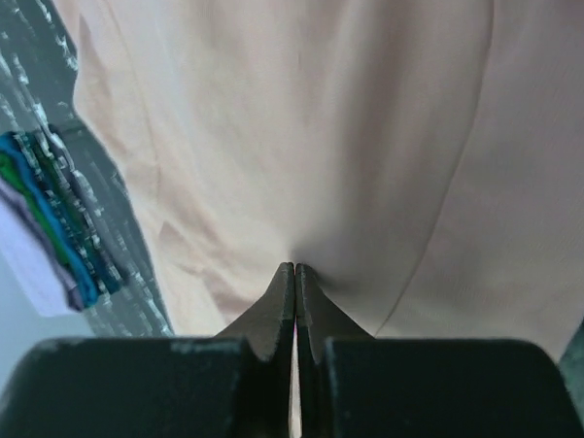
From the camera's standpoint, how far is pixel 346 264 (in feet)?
0.431

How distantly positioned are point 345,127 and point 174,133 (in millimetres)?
92

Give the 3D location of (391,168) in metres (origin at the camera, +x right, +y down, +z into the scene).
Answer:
(0.028, -0.014, 0.106)

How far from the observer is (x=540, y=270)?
9.3 cm

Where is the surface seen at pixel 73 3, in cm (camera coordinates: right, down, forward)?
(-10.5, -10.4, 18.4)

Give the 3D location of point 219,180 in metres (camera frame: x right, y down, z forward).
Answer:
(-0.030, -0.016, 0.160)

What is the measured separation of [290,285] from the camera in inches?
4.78

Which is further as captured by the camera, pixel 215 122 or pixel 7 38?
pixel 7 38

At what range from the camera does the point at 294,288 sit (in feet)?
0.391

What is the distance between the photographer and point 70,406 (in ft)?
0.102

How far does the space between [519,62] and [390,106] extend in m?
0.030

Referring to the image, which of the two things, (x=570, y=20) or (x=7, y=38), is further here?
(x=7, y=38)

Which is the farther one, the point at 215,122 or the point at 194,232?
the point at 194,232

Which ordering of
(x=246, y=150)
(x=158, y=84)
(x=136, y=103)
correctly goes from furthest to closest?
(x=136, y=103), (x=158, y=84), (x=246, y=150)

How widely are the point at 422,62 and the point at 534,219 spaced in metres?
0.046

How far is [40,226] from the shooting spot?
0.448 m

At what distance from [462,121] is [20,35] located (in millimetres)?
330

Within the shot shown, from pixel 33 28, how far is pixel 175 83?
0.616 feet

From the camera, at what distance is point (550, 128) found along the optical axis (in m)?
0.079

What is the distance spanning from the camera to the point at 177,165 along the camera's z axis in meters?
0.178

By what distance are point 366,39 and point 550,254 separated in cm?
6.9

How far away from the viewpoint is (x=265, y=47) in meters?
0.115

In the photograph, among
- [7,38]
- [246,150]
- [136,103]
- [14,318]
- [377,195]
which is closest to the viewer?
[377,195]
